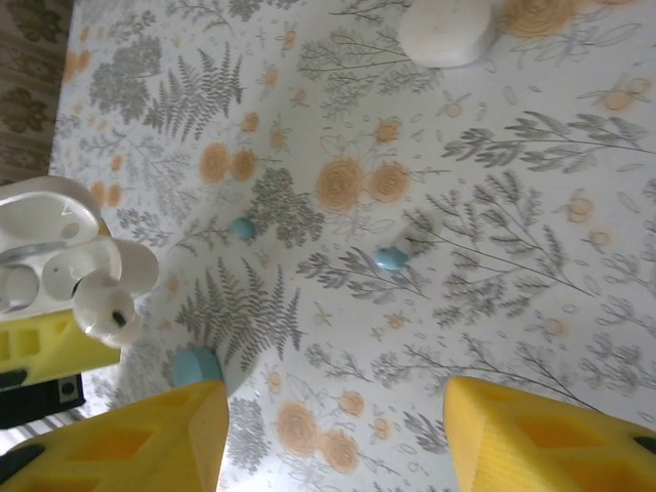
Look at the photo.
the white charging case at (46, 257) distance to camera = 13cm.
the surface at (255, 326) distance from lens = 35cm.
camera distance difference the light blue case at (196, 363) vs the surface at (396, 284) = 7cm.
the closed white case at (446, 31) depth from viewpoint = 24cm.
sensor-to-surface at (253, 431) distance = 34cm.
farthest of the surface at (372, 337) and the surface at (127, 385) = The surface at (127, 385).
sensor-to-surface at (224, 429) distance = 9cm.
